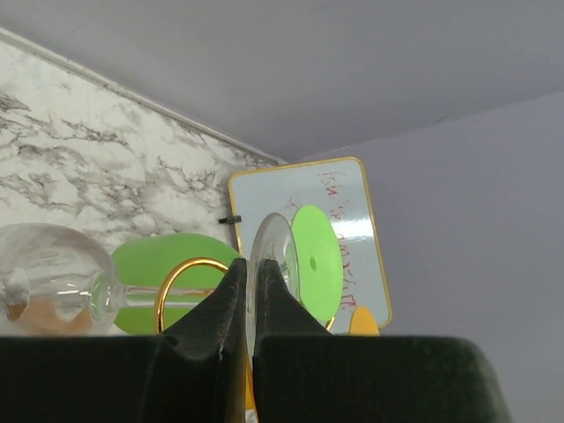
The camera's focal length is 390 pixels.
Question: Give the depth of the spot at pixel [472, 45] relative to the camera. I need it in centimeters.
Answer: Approximately 58.5 cm.

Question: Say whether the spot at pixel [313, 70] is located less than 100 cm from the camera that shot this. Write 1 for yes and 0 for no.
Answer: 1

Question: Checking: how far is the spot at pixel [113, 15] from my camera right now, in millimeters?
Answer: Roughly 448 mm.

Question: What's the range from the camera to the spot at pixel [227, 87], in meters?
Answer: Approximately 0.638 m.

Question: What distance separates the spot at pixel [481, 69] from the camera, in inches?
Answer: The spot at pixel [481, 69] sits about 26.0 in away.

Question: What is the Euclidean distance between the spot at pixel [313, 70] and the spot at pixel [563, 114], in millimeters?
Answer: Just about 544 mm.

